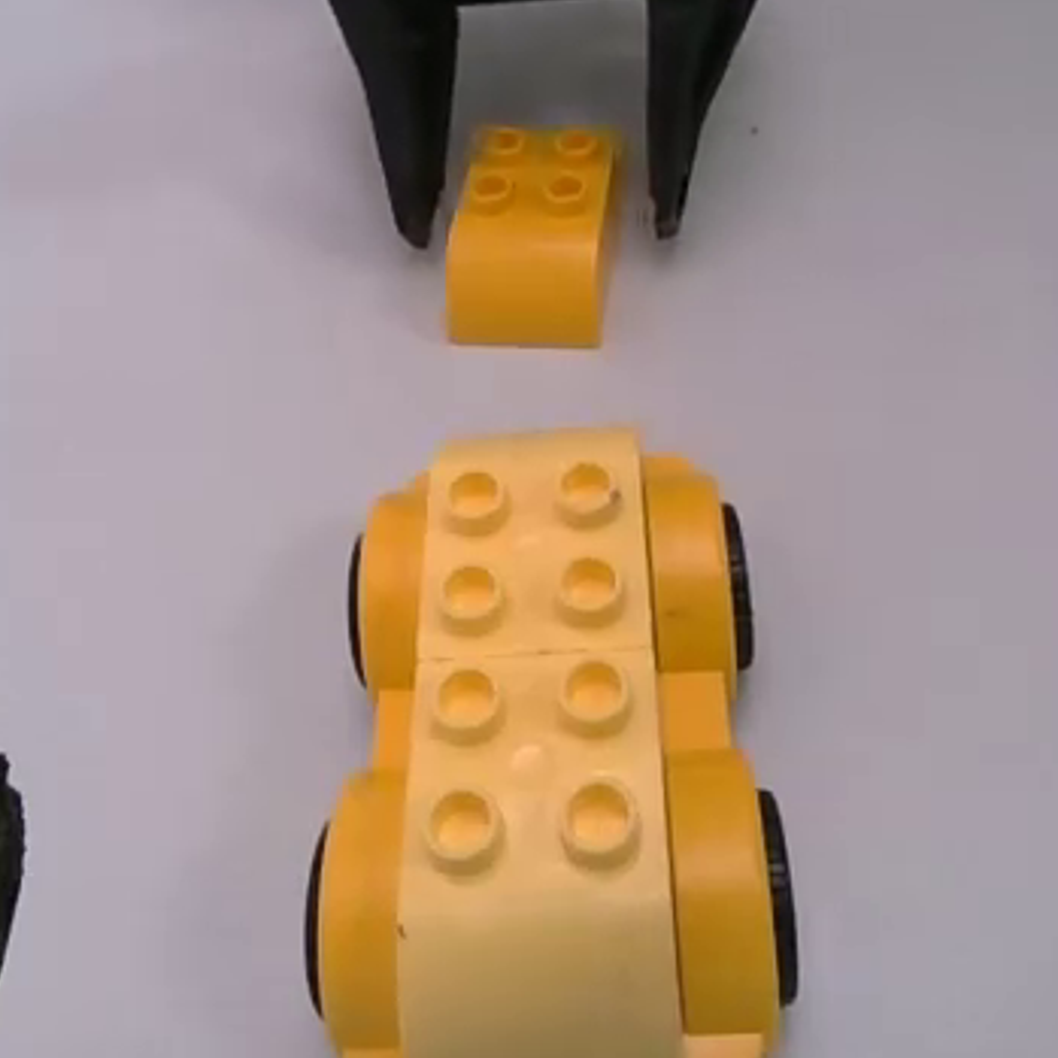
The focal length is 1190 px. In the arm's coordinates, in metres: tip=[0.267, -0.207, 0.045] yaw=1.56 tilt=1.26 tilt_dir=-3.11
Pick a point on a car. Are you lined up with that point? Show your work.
Car: at (535, 756)
Going straight down, the gripper lands at: (639, 992)
Gap right in the picture ≈ -0.011 m
Gap up in the picture ≈ 0.027 m
Picture right, in the arm's axes = (cos(yaw), sin(yaw)) = (cos(1.56), sin(1.56)) = (0.011, 1.000)
Picture up, in the arm's axes = (-sin(yaw), cos(yaw)) = (-1.000, 0.011)
Move = gap right × picture right + gap up × picture up = -0.011 × (0.011, 1.000) + 0.027 × (-1.000, 0.011) = (-0.027, -0.011) m
New position = tip + move = (0.267, -0.207) + (-0.027, -0.011) = (0.240, -0.218) m
Length of the move = √((-0.027)² + (-0.011)²) = 0.029 m
Lined up (within 0.02 m)? 0.029 ≥ 0.02, so no
